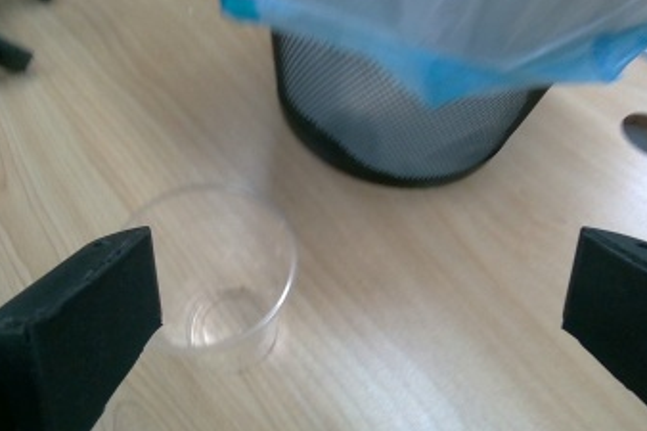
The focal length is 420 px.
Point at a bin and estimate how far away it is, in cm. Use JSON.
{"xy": [395, 110], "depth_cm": 23.9}
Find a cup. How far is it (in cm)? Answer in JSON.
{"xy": [219, 274], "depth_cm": 25.3}
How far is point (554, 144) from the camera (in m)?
0.320
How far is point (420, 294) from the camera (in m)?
0.253
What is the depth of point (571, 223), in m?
0.283
